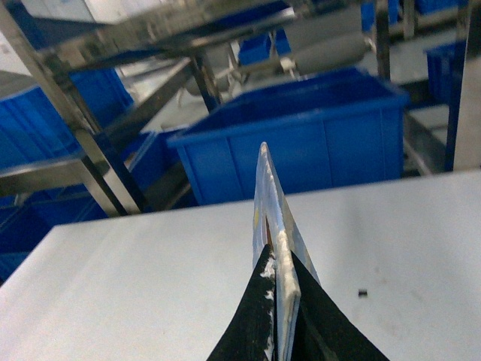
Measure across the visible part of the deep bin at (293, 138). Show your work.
Physical size ~ 43.5 cm
Opposite edges: (179, 154), (401, 123)
Size in pixels = sqrt((401 - 179)**2 + (154 - 123)**2) = 224 px
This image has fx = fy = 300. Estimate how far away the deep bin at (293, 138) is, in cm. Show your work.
Depth = focal length * physical size / size in pixels = 300 * 43.5 / 224 = 58.3 cm
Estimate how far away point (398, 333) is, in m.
0.323
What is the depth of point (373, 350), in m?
0.061
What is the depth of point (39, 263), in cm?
62.8
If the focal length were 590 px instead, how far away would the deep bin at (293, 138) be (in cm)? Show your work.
Depth = focal length * physical size / size in pixels = 590 * 43.5 / 224 = 114.6 cm
